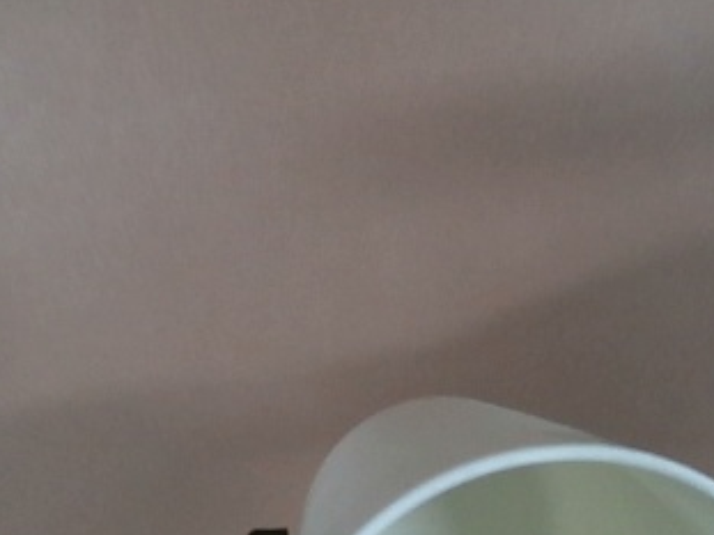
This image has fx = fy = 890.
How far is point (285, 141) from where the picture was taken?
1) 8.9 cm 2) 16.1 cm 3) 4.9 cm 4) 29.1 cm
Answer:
4
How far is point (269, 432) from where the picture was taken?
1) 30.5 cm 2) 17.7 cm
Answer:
1
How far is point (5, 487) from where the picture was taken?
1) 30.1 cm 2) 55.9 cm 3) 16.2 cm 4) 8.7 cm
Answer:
1
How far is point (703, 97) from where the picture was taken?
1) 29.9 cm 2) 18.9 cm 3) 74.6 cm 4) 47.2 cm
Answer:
1
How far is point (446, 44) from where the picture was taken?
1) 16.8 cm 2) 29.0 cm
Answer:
2
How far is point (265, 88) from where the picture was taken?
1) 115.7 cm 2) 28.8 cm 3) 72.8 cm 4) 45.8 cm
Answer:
2
